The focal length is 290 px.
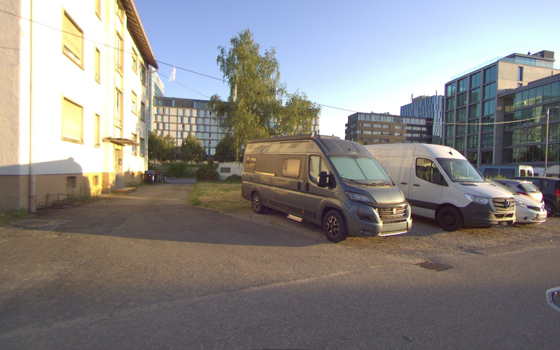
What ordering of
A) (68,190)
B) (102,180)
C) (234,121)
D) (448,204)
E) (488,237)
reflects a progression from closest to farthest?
1. (488,237)
2. (448,204)
3. (68,190)
4. (102,180)
5. (234,121)

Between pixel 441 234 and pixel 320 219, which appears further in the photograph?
pixel 441 234

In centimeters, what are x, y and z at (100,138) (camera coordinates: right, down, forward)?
(-856, -176, 1352)

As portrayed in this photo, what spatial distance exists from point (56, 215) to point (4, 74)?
376 centimetres

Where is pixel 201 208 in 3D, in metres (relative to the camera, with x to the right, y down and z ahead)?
(-2.76, 1.04, 9.77)

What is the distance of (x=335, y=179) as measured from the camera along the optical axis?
21.6ft

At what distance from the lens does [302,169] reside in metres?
7.57

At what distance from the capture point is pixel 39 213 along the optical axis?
23.0 feet

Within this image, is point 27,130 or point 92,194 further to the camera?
point 92,194

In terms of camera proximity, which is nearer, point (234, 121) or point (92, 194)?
point (92, 194)

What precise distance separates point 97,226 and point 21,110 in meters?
4.09

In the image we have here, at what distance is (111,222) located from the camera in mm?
6681

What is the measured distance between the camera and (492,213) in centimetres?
811

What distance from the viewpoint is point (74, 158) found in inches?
423

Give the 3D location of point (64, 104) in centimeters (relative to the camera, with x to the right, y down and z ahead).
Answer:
(-763, -245, 1008)

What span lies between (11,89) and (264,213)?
24.3ft

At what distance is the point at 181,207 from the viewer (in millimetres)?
9738

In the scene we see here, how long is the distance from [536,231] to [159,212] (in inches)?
437

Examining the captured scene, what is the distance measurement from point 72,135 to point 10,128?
3.59 m

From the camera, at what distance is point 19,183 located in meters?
7.45

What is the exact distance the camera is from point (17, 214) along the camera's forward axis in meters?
6.70

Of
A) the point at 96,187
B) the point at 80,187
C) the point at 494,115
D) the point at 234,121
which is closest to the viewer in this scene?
the point at 80,187

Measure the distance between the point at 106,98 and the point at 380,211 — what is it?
1346 cm
